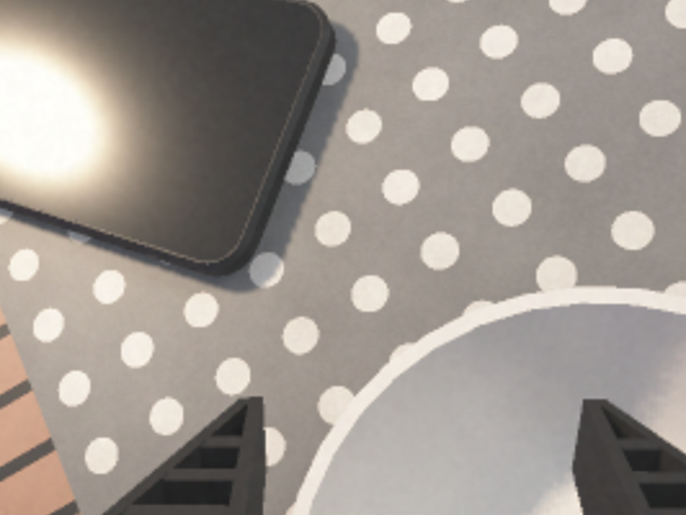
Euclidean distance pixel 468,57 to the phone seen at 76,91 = 0.101m
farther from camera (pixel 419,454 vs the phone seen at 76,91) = the phone seen at 76,91
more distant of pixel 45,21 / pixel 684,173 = pixel 45,21
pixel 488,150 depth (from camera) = 0.216m
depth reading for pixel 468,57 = 0.224m
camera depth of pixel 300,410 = 0.210m
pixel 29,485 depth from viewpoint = 0.224m
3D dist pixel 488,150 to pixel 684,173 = 0.043m
